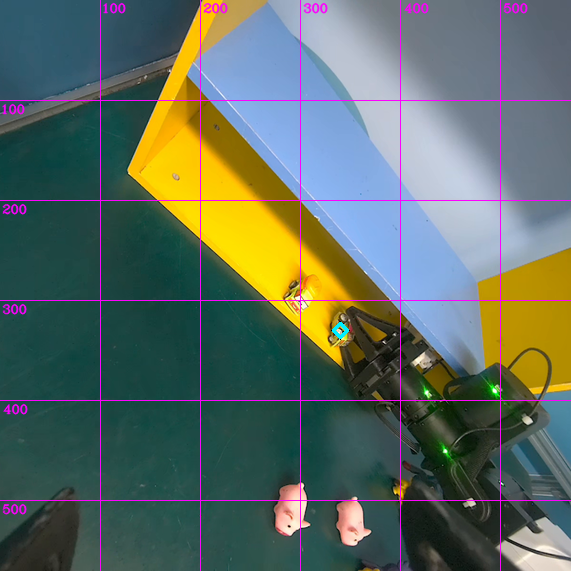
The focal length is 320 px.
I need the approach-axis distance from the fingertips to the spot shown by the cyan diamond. approx. 30.9 cm
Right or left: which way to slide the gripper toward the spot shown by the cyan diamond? right
